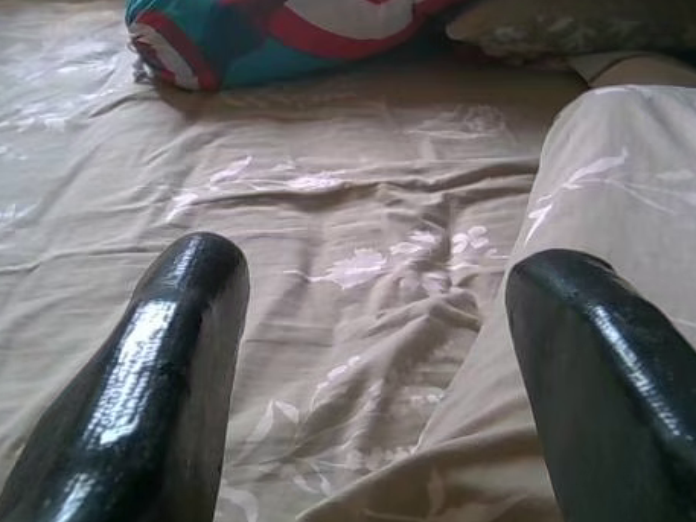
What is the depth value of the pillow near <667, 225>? Approximately 47.8 centimetres
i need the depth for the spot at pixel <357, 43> Approximately 86.5 centimetres
